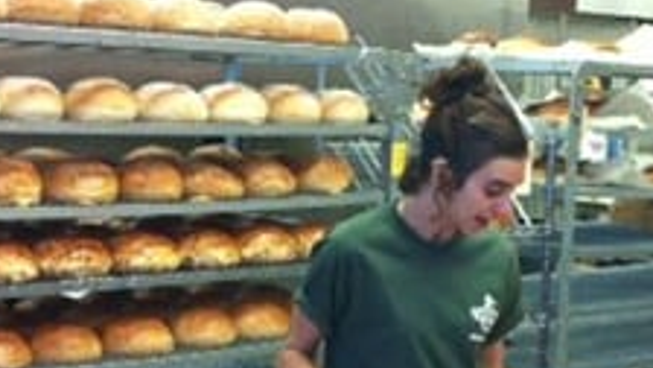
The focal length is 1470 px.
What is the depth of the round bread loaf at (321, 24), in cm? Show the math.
Endpoints: (284, 24), (350, 29)
Actual size ≈ 18.2 cm
Size in pixels = √((350 − 284)² + (29 − 24)²) = 66 px
Depth = focal length × actual size / size in pixels = 1470 × 18.2 / 66 = 405.4 cm
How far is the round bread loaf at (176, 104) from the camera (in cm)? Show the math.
Endpoints: (136, 101), (206, 101)
Actual size ≈ 17.9 cm
Size in pixels = 206 − 136 = 70 px
Depth = focal length × actual size / size in pixels = 1470 × 17.9 / 70 = 375.9 cm
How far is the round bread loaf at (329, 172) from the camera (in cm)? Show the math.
Endpoints: (296, 175), (355, 175)
Actual size ≈ 16.4 cm
Size in pixels = 355 − 296 = 59 px
Depth = focal length × actual size / size in pixels = 1470 × 16.4 / 59 = 408.6 cm
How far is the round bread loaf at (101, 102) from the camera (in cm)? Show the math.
Endpoints: (64, 100), (137, 100)
Actual size ≈ 17.9 cm
Size in pixels = 137 − 64 = 73 px
Depth = focal length × actual size / size in pixels = 1470 × 17.9 / 73 = 360.5 cm
